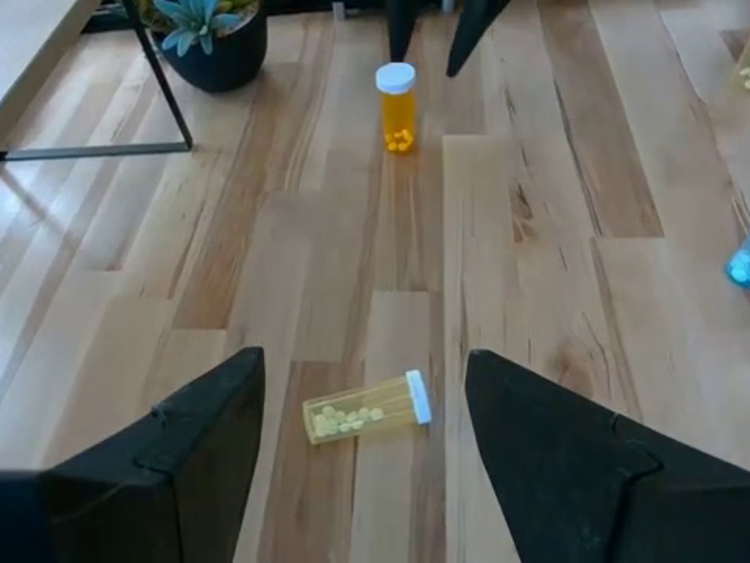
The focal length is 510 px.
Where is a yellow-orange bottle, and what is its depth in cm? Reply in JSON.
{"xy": [394, 75], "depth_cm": 34.3}
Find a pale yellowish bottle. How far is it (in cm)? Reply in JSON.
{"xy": [386, 405], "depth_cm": 27.6}
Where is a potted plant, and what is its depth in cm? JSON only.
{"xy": [210, 32], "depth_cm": 39.7}
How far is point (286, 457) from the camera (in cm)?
26.9
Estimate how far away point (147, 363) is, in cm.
31.5
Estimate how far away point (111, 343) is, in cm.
32.8
